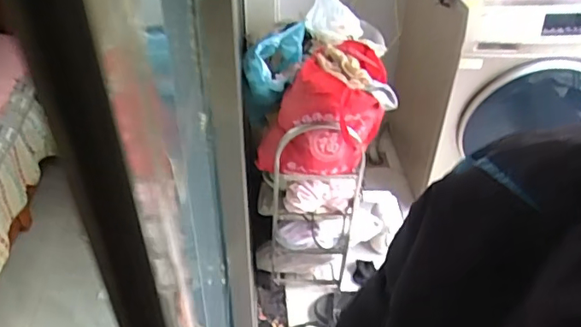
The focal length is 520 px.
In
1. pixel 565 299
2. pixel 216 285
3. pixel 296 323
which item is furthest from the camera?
pixel 296 323

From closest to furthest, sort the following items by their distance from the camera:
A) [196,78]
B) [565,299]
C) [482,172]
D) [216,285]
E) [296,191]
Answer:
[565,299]
[482,172]
[196,78]
[216,285]
[296,191]

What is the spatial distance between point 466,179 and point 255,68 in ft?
3.731

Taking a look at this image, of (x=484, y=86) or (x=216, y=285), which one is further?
(x=484, y=86)

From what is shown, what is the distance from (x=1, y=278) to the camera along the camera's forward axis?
166.9 cm

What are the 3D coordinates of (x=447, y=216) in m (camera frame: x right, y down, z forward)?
(0.079, 0.026, 0.262)

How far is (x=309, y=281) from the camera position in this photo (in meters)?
1.692

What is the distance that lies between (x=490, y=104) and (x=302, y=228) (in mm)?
701

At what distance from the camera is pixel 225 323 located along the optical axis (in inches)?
43.24

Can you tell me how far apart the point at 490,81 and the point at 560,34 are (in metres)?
0.224

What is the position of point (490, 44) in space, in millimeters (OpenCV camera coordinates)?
(571, -339, 1491)

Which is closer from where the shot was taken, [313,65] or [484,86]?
[313,65]

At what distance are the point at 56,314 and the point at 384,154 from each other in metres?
1.362

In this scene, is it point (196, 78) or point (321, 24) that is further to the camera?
point (321, 24)

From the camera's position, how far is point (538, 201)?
0.231 m

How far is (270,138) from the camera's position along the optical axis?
4.612 feet

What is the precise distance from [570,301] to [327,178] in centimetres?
124.4

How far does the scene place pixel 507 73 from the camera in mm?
1534

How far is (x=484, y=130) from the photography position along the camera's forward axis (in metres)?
1.682

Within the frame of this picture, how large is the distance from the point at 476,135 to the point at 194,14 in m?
1.260

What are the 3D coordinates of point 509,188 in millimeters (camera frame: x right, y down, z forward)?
(103, 12, 244)

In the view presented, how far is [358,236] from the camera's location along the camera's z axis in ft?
5.228

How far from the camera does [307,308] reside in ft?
5.442
